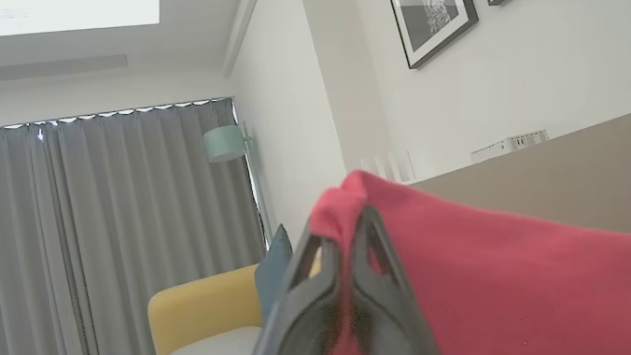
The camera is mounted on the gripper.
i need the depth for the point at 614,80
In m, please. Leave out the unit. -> 1.087
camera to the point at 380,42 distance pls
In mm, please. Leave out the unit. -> 2105
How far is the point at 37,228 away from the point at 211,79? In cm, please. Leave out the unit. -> 177.1
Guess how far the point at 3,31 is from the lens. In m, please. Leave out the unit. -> 2.726
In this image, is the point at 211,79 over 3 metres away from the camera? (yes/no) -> yes
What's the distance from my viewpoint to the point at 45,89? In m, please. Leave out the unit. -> 3.571
